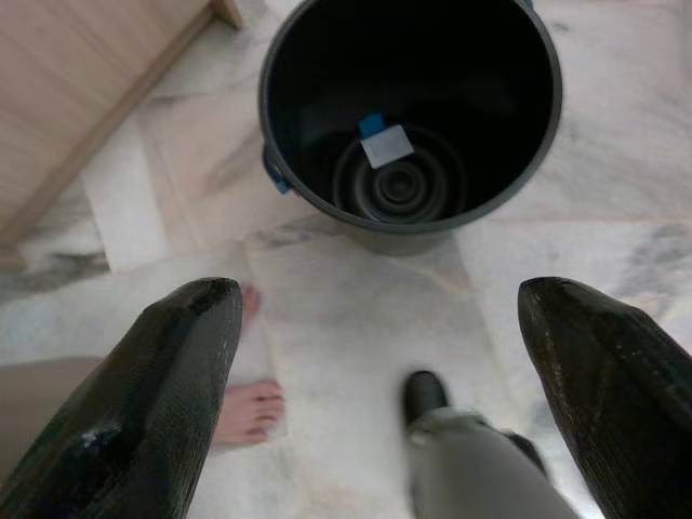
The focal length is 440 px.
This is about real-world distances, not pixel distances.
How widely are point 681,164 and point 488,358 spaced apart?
42.5 cm

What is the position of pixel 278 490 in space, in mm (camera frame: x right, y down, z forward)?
(-103, 339, 646)

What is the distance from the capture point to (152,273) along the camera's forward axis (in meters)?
0.719

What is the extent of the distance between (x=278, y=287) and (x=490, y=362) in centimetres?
34.2

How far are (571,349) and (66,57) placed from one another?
2.272 feet

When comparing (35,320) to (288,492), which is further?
(35,320)

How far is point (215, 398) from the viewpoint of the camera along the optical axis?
0.086 m

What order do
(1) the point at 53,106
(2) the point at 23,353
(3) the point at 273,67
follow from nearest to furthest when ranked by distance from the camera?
(3) the point at 273,67 < (1) the point at 53,106 < (2) the point at 23,353

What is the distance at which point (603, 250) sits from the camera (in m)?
0.654

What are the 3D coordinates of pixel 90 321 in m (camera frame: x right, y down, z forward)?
(-0.425, 0.099, 0.719)

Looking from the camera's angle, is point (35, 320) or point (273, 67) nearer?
point (273, 67)

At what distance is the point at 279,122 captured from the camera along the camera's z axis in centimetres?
46.6

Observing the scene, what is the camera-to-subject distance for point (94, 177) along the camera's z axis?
75.4 centimetres

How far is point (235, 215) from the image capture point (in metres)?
0.718

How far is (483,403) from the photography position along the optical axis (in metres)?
0.636

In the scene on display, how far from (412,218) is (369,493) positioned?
0.410 metres

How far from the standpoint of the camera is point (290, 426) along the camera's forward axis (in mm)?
656
